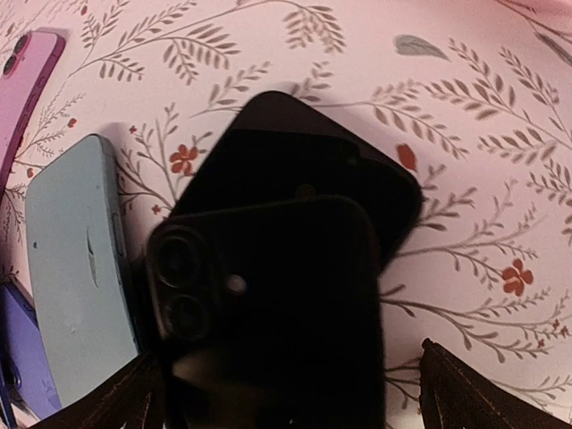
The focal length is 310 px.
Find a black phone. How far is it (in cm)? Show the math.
Position in the image: (282, 152)
Edge pixels: (212, 150), (420, 203)
Size in pixels = sqrt((420 - 212)^2 + (203 - 150)^2) = 215 px
Physical size: about 7.2 cm
Depth = focal length * physical size / size in pixels = 310 * 7.2 / 215 = 10.4 cm
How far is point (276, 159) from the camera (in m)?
0.099
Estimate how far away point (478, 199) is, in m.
0.095
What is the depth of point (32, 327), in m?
0.118
